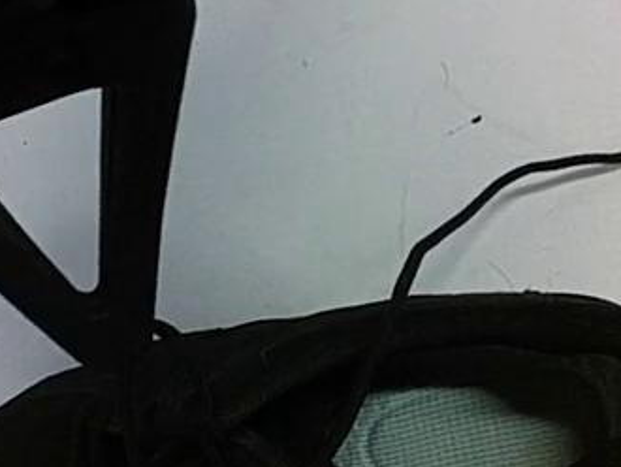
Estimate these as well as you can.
i need the depth for the surface at (x=15, y=104)
Measure in centimetres.
About 10.0cm.
Quick one: the surface at (x=569, y=23) or the surface at (x=17, y=362), which is farther out from the camera?
The surface at (x=17, y=362).
How much distance separates the camera from the surface at (x=366, y=138)? Measure in centimetres.
About 29.0cm.
Out of the surface at (x=177, y=8) and the surface at (x=486, y=407), which one is the farther away?
The surface at (x=486, y=407).
Along the viewing direction, how far away is the surface at (x=187, y=443)? Measure in centimetres.
About 15.5cm.
need distance the surface at (x=486, y=407) to the surface at (x=17, y=362)
Measure in centimetres.
About 25.7cm.
